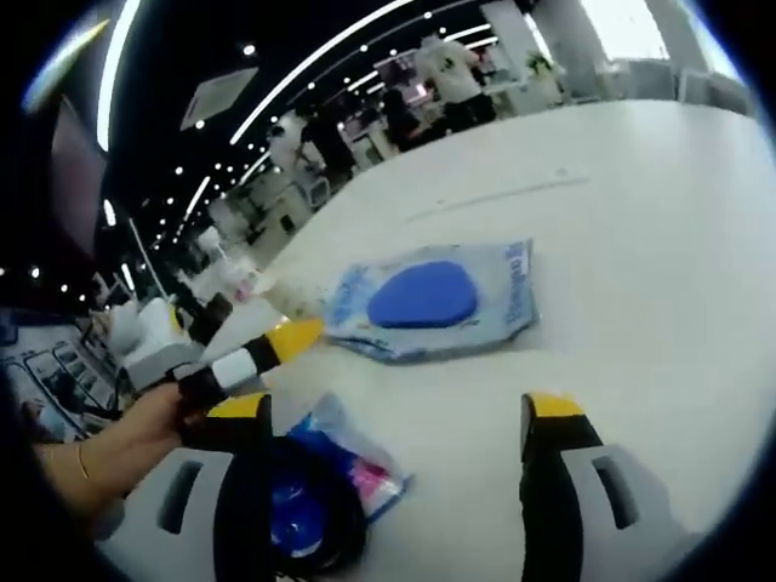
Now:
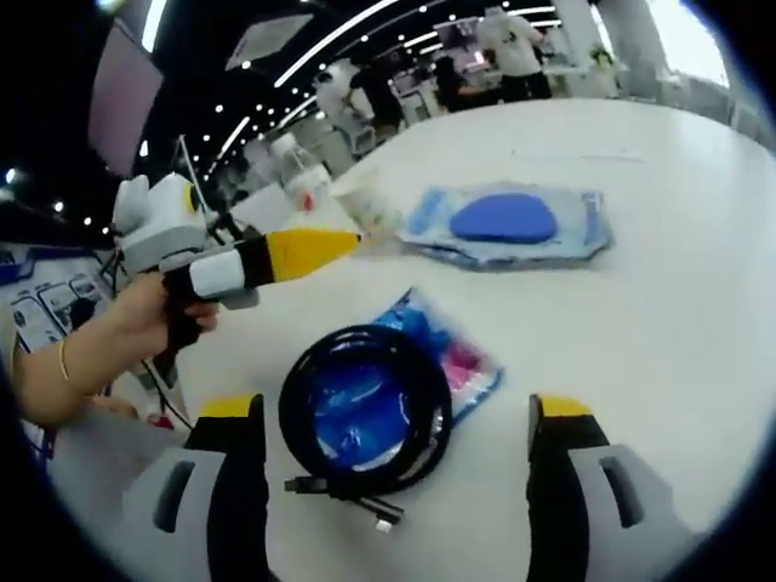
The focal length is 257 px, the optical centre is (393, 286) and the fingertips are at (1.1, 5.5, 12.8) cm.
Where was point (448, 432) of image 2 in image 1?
[365, 529]
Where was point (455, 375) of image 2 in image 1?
[365, 479]
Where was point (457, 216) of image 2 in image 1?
[375, 299]
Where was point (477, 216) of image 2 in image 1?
[393, 298]
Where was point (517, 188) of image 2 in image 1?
[437, 255]
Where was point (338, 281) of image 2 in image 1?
[269, 382]
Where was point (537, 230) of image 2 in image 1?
[455, 310]
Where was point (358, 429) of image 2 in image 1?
[297, 522]
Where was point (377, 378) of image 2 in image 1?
[298, 484]
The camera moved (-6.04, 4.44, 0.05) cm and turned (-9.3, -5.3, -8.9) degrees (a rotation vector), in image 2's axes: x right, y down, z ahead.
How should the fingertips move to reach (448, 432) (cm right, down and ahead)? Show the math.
In image 1: (365, 529)
Lens distortion: too large to triangulate
Depth ≈ 12.1 cm
Right of the camera ≈ 3.0 cm
Down from the camera ≈ 7.9 cm
Offset = (right, down, depth) - fingertips = (3.0, 7.9, 12.1) - (1.1, 5.5, 12.8) = (1.9, 2.4, -0.7) cm
Would the fingertips close on that exact spot? no
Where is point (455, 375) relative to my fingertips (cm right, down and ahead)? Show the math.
In image 1: (365, 479)
Lens distortion: too large to triangulate
Depth ≈ 15.0 cm
Right of the camera ≈ 3.9 cm
Down from the camera ≈ 5.5 cm
Offset = (right, down, depth) - fingertips = (3.9, 5.5, 15.0) - (1.1, 5.5, 12.8) = (2.8, 0.0, 2.2) cm
Would the fingertips close on that exact spot? no
